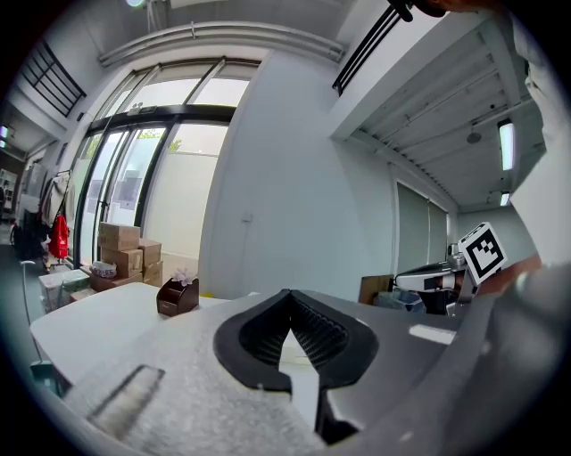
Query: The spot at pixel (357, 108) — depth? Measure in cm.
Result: 99.1
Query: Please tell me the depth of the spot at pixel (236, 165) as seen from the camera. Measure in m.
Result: 1.171
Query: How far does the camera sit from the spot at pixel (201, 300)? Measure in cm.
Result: 51.5
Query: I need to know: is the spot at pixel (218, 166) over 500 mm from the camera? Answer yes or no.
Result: Yes.
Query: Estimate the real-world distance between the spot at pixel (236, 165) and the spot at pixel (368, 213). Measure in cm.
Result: 157.4
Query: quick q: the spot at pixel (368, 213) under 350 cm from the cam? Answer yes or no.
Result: Yes.
